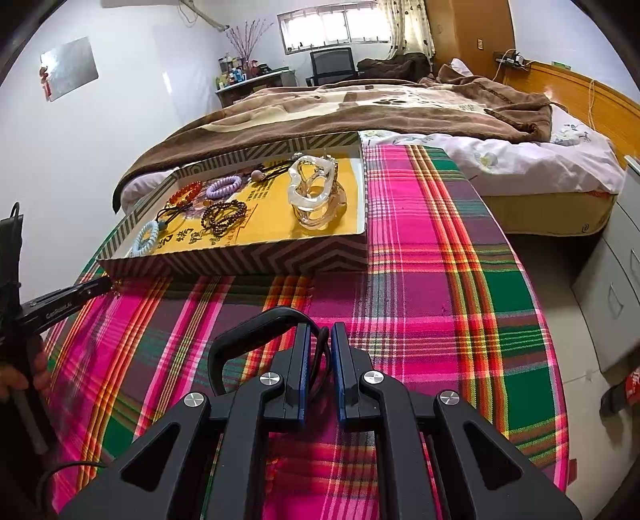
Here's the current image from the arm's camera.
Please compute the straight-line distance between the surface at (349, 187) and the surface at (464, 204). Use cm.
About 12.3 cm.
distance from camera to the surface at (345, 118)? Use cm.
About 65.4 cm.
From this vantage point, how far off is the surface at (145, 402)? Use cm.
About 12.6 cm.
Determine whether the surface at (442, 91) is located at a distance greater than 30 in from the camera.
Yes.
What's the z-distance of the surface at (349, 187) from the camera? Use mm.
About 255 mm.
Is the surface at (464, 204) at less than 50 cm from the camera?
Yes.
